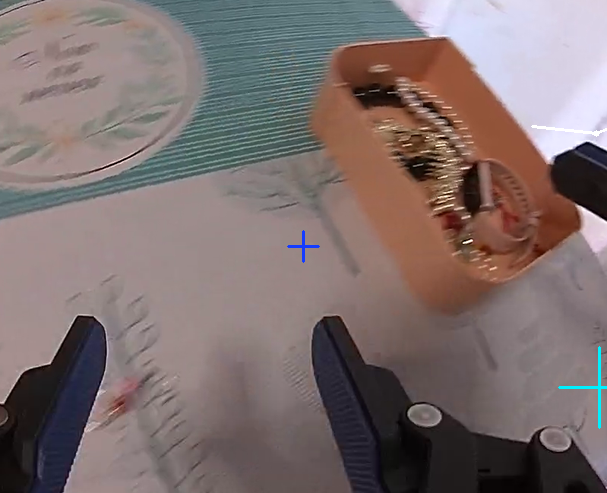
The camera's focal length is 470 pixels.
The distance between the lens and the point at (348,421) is 0.095 meters.
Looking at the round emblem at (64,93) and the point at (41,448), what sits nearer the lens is the point at (41,448).
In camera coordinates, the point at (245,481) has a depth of 0.194 meters.
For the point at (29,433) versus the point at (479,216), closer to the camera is the point at (29,433).
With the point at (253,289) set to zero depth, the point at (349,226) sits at 0.036 meters.
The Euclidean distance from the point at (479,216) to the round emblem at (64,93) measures 0.279 meters.
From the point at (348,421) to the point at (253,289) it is 0.151 meters.
